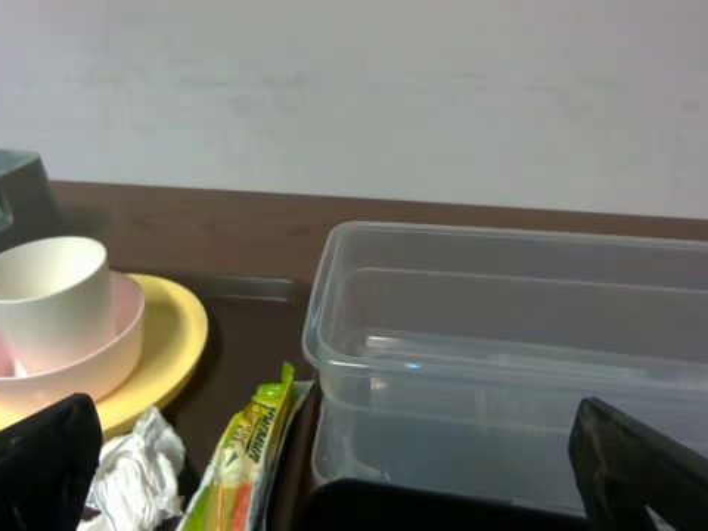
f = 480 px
1. how much behind the point at (605, 351) is the point at (56, 146)
279mm
2. depth from camera for the point at (530, 376)
210mm
3. What's the distance to the point at (102, 475) from the camera position?
241mm
